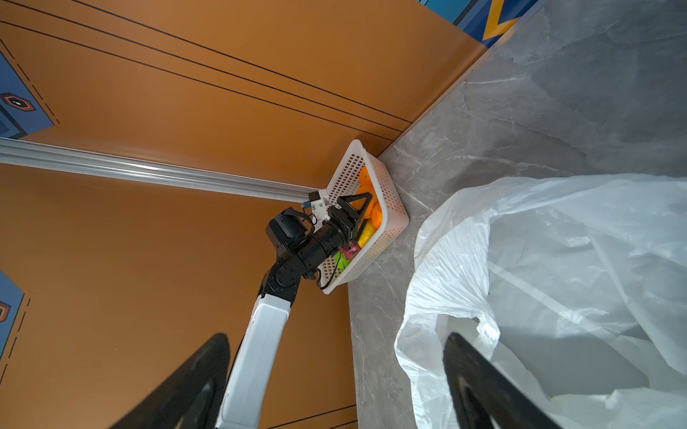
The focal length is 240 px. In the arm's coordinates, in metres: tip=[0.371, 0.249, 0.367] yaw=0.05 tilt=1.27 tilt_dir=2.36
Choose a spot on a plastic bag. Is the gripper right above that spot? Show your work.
Plastic bag: pixel (556, 260)
Where the gripper would land: (656, 311)
Gap right in the picture ≈ -0.066 m
Gap up in the picture ≈ 0.053 m
Picture right, in the arm's axes = (cos(yaw), sin(yaw)) = (cos(0.05), sin(0.05)) = (0.999, 0.050)
Picture up, in the arm's axes = (-sin(yaw), cos(yaw)) = (-0.050, 0.999)
Move = gap right × picture right + gap up × picture up = -0.066 × (0.999, 0.050) + 0.053 × (-0.050, 0.999) = (-0.069, 0.050) m
Target = tip + move = (0.371, 0.249) + (-0.069, 0.050) = (0.302, 0.299) m
Distance to move = √((-0.069)² + 0.050²) = 0.085 m
Lined up (within 0.02 m)? 0.085 ≥ 0.02, so no
